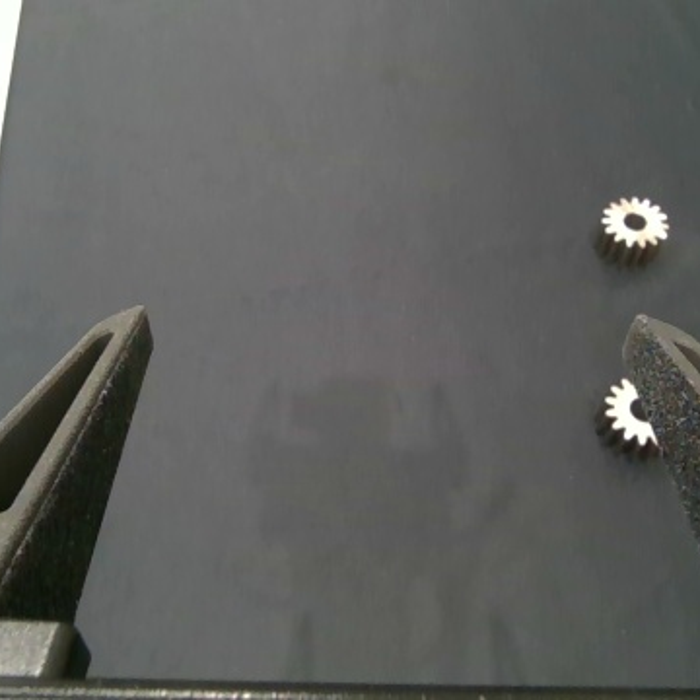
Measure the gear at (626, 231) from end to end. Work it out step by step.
Physical size ≈ 4.2 cm
Endpoints: (599, 231), (665, 231)
Size in pixels = 665 − 599 = 66 px
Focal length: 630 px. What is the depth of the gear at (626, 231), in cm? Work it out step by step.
Depth = focal length × physical size ÷ size in pixels = 630 × 4.2 ÷ 66 = 40.1 cm
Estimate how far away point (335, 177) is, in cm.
49.1
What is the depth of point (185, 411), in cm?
41.0
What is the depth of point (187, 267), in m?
0.463
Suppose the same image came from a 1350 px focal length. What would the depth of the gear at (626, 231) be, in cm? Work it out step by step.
Depth = focal length × physical size ÷ size in pixels = 1350 × 4.2 ÷ 66 = 85.9 cm
